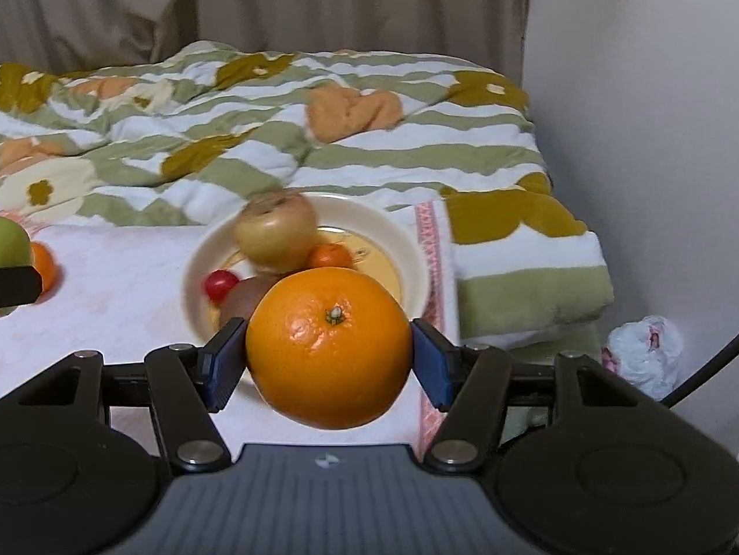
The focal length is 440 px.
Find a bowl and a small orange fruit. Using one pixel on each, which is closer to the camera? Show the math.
Bowl: pixel (385, 252), depth ≈ 37.9 cm
Small orange fruit: pixel (327, 339), depth ≈ 11.3 cm
Depths: 11.3 < 37.9
Closer: small orange fruit
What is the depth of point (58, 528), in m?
0.036
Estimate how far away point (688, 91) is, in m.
0.470
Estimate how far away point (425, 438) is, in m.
0.250
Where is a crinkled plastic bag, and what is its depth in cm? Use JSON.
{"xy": [644, 349], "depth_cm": 53.2}
